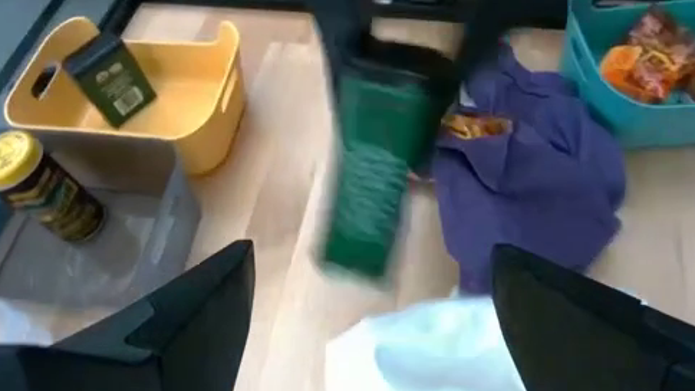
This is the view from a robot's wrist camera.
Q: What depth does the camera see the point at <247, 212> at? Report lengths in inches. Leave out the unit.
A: 16.7
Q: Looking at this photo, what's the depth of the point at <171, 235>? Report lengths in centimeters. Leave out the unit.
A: 36.2
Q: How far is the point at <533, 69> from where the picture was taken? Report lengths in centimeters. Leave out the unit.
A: 48.1
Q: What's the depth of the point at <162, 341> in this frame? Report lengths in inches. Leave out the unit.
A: 2.4
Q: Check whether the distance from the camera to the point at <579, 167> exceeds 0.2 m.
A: Yes.
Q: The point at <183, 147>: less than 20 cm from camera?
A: No.
